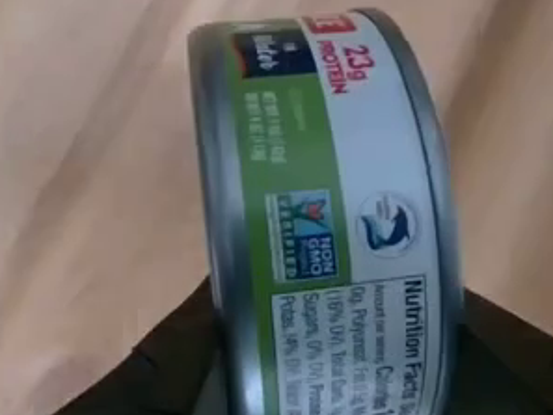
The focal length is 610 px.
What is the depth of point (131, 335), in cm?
18.0
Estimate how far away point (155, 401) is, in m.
0.06
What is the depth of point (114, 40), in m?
0.18
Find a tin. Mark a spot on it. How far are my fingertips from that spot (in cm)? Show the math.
Where the fingertips would meet: at (342, 299), depth ~ 10.9 cm
Tin: at (332, 227), depth ~ 8.1 cm
Ahead = object depth - fingertip depth = 8.1 - 10.9 = -2.8 cm
Right of the fingertips ~ -0.4 cm
Down from the fingertips ~ -1.4 cm
Distance = sqrt(ahead**2 + right**2 + down**2) = sqrt((-2.8)**2 + (-0.4)**2 + (-1.4)**2) = 3.2 cm
